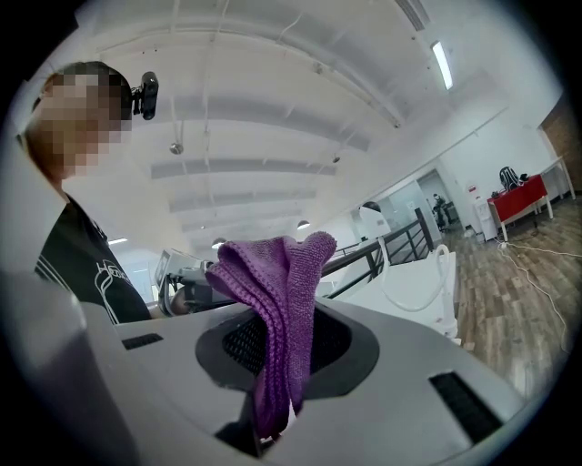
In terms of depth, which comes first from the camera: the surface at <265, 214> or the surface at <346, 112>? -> surface at <346, 112>
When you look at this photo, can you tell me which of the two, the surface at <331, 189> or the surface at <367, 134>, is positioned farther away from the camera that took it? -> surface at <331, 189>
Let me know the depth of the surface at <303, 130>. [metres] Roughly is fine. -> 2.7
